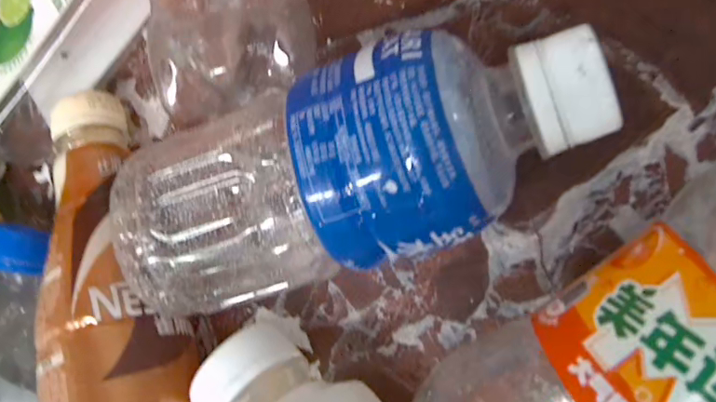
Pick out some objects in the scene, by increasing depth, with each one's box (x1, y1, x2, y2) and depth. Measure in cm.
- white plastic bottle: [112, 26, 622, 315], 17.0 cm
- clear bottle blue label: [287, 31, 490, 269], 17.4 cm

